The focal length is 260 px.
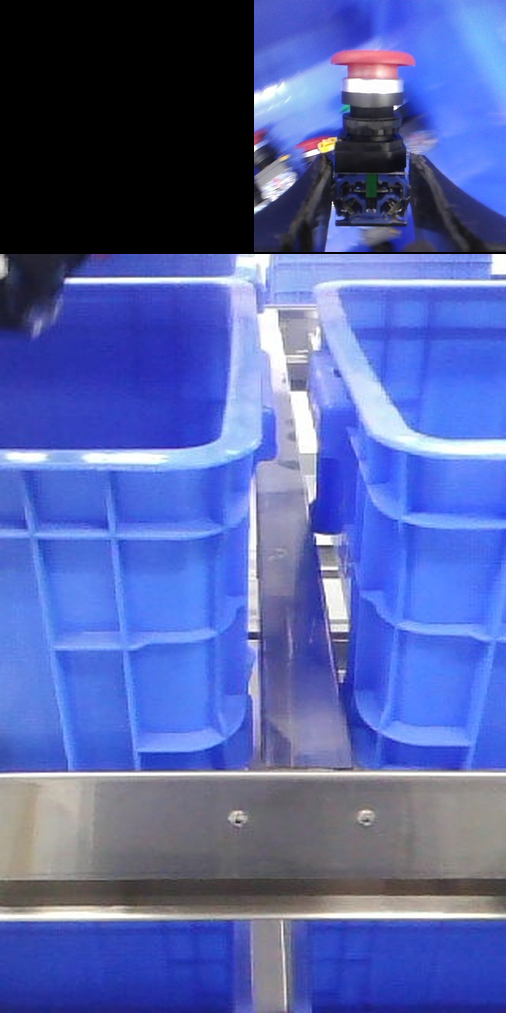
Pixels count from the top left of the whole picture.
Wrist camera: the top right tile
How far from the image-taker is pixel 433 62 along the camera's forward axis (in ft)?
0.68

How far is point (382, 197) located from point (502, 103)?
0.379 feet

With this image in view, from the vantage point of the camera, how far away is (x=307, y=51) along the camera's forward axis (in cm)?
33.4

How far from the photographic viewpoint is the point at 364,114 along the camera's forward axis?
0.11m

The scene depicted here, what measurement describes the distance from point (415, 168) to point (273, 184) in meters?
0.22

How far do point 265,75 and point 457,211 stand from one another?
313mm

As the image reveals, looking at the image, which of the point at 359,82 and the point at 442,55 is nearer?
the point at 359,82

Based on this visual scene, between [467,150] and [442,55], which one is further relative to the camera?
[467,150]

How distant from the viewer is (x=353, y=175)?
4.43 inches

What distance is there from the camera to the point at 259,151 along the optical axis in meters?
0.28

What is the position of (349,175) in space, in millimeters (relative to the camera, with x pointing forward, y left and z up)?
(113, 13, -21)

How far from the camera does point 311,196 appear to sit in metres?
0.08

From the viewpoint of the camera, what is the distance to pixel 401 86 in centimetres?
11.4

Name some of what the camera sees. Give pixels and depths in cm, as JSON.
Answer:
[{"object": "red button", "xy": [371, 105], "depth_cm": 10.6}]

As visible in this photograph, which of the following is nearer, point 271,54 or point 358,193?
point 358,193

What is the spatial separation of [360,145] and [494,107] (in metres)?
0.12

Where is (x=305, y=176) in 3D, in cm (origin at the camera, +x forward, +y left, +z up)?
(9.6, 2.8, -1.9)

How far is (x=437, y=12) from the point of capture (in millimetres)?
184
